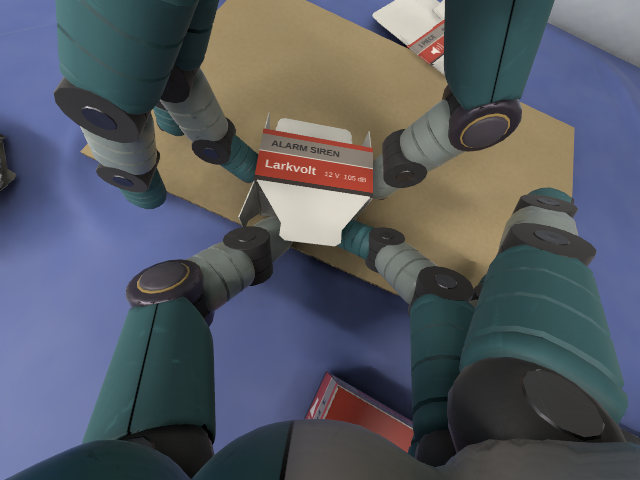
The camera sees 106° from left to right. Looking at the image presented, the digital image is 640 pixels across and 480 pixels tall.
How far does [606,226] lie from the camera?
11.91 inches

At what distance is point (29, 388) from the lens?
173 mm

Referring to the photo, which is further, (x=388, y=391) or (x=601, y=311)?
(x=388, y=391)

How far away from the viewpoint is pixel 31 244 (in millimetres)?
202

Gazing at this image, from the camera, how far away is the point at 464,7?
0.090m

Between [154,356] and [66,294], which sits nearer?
[154,356]

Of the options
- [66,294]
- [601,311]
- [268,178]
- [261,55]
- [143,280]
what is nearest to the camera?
[601,311]

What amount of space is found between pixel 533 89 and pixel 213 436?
21.66 inches

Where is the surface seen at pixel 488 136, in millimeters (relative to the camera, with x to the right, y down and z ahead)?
(94, -58, 134)

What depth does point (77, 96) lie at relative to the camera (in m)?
0.092

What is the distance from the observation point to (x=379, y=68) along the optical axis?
12.39 inches

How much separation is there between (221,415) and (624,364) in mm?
393

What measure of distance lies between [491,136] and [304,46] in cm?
27.9

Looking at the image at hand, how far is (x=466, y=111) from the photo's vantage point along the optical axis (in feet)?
0.421

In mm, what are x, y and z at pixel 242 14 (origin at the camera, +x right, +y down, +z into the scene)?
(-98, -286, 305)

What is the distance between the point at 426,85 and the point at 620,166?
30.4 centimetres

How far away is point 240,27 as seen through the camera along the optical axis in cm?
29.7

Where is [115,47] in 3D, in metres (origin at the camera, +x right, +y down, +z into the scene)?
(-0.063, -0.059, 0.074)

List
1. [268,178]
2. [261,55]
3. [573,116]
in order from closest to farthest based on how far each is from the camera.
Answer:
[268,178] → [261,55] → [573,116]

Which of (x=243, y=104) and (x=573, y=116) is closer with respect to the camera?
(x=243, y=104)

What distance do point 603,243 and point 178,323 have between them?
0.449 m

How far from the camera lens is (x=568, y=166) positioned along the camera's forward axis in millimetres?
316

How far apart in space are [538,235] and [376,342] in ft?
0.511
